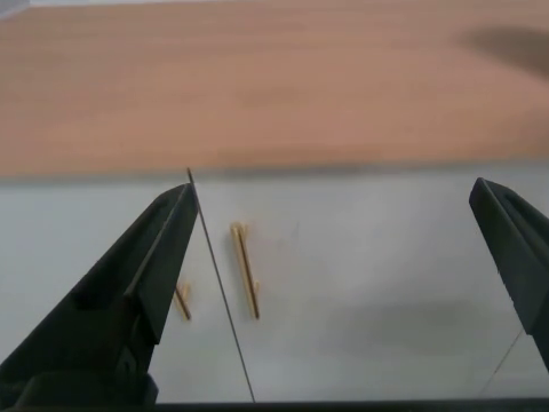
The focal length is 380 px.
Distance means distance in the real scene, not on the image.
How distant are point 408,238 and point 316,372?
0.327m

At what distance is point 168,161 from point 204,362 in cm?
37.4

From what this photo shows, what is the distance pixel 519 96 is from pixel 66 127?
42.5 cm

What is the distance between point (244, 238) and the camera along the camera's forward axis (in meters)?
0.364

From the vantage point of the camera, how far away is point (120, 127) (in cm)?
33.7

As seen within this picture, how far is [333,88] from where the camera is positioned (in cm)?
38.0

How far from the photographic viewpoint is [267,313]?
0.476 m

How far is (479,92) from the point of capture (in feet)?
1.171

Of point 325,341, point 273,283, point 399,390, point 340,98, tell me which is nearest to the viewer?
point 340,98

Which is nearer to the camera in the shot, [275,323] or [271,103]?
[271,103]

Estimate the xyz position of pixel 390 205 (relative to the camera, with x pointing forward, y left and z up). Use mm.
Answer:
(348, -111, 0)

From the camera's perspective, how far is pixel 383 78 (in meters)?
0.397

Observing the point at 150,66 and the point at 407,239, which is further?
the point at 150,66

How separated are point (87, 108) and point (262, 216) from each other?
19.8cm

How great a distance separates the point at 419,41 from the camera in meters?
0.511

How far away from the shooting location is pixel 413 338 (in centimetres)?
51.7

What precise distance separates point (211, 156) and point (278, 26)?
39.6 cm

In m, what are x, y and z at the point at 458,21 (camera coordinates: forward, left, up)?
(0.603, -0.310, 0.312)

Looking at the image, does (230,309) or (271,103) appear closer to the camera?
(271,103)

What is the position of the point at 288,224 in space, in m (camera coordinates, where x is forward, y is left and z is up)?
(0.370, -0.015, -0.019)

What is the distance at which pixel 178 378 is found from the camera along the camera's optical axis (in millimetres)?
607

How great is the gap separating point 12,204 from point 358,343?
17.56 inches

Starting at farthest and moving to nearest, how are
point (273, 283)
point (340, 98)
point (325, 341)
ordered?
1. point (325, 341)
2. point (273, 283)
3. point (340, 98)
